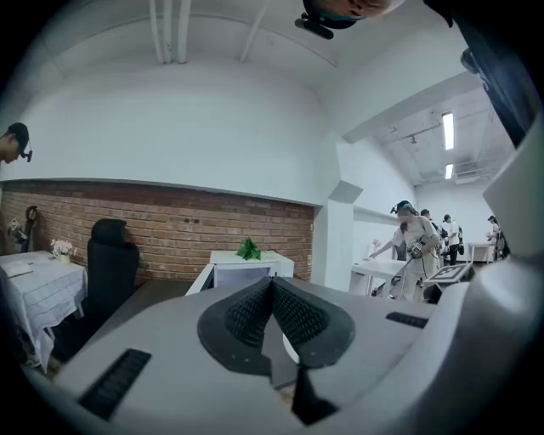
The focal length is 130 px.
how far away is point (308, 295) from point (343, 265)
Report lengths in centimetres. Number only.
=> 134.2
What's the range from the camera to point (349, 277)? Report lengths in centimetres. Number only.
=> 116.9
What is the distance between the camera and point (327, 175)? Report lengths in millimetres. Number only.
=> 1131
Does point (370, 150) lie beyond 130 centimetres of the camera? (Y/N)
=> Y
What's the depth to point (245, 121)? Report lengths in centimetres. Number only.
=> 90.0
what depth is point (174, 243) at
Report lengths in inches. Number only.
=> 29.3
